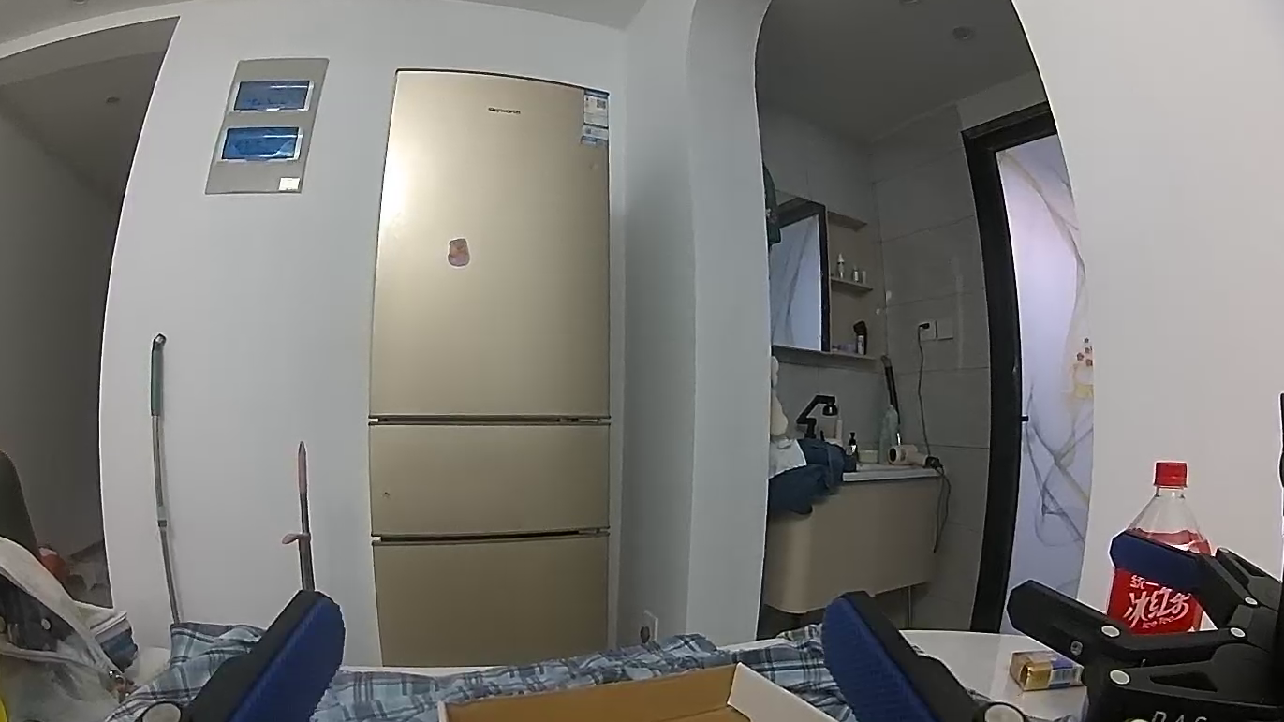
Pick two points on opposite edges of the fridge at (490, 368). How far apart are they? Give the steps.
Actual size ≈ 51.6 cm
Edge pixels: (371, 368), (608, 368)
Size in the image = 608 − 371 = 237 px
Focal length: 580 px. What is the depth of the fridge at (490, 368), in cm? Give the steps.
Depth = focal length × actual size / size in the image = 580 × 51.6 / 237 = 126.3 cm
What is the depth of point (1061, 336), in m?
1.46
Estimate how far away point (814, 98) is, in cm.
200.2
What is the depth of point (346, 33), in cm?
151.3
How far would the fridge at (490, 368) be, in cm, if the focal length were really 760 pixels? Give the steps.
Depth = focal length × actual size / size in the image = 760 × 51.6 / 237 = 165.5 cm
